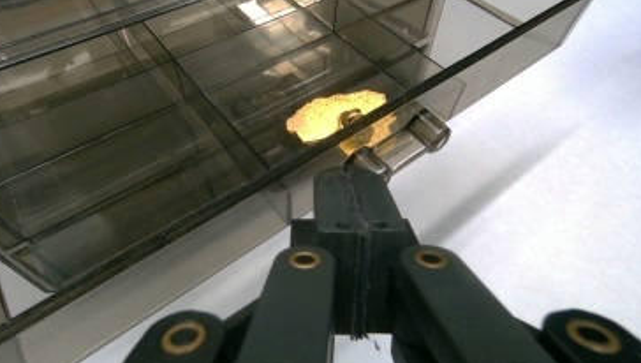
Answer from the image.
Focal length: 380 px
Tell me which of the surface at column 439, row 284 and the surface at column 397, row 182 sits nearer to the lens. Answer in a sentence.

In the comparison between the surface at column 439, row 284 and the surface at column 397, row 182, the closer to the camera is the surface at column 439, row 284.

Of the surface at column 347, row 210 and the surface at column 254, row 252, is the latter farther from the camera? True or false?

True.

Would you say the surface at column 469, row 175 or the surface at column 233, row 298 is farther from the camera? Answer in a sentence.

Of the surface at column 469, row 175 and the surface at column 233, row 298, the one sitting further away is the surface at column 469, row 175.

